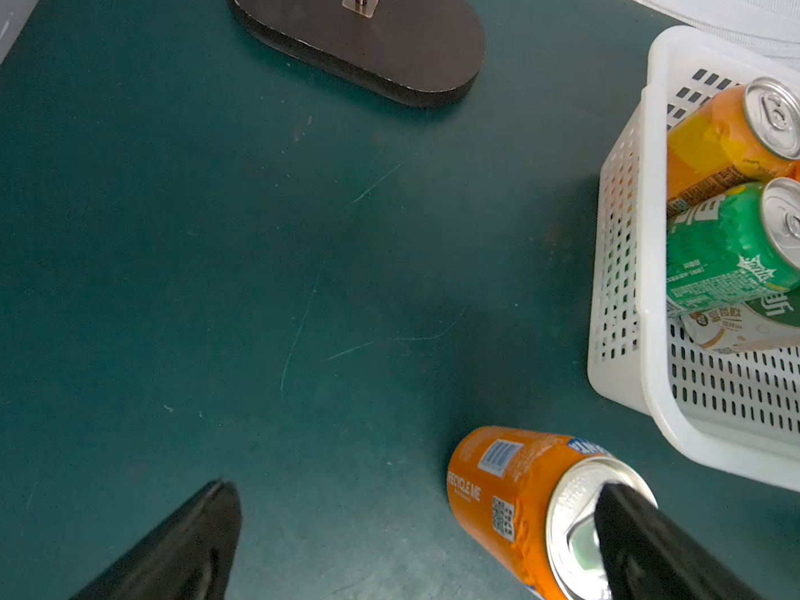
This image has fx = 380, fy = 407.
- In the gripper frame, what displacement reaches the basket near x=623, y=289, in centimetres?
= right: 13.5, then down: 2.5, then forward: 16.1
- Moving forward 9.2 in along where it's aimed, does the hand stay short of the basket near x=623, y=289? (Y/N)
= N
